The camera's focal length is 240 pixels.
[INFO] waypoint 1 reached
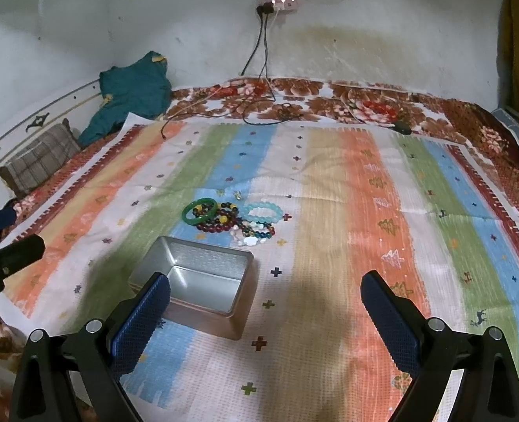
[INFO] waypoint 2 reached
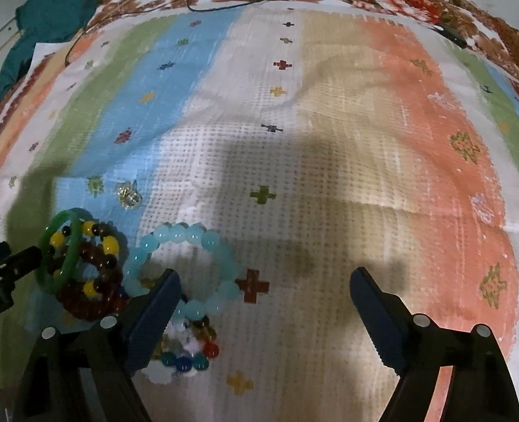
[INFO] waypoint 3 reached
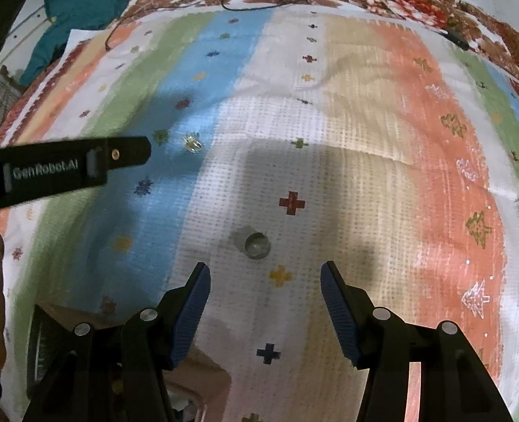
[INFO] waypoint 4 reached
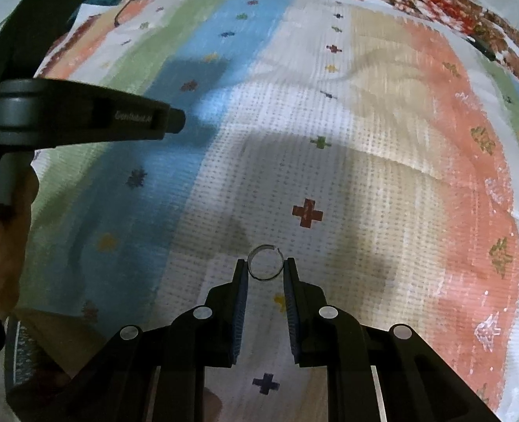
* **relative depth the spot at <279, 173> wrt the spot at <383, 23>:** -10.2 cm
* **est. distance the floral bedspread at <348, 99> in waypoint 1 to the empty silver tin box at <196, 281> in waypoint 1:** 87.7 cm
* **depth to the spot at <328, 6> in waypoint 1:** 71.5 cm
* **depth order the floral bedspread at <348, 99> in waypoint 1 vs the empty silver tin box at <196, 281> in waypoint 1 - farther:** The floral bedspread
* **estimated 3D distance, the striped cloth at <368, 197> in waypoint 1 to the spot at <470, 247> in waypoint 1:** 24.3 cm
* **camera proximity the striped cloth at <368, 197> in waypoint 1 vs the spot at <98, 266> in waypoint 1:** The spot at <98, 266> in waypoint 1
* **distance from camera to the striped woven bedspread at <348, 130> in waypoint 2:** 17.5 cm
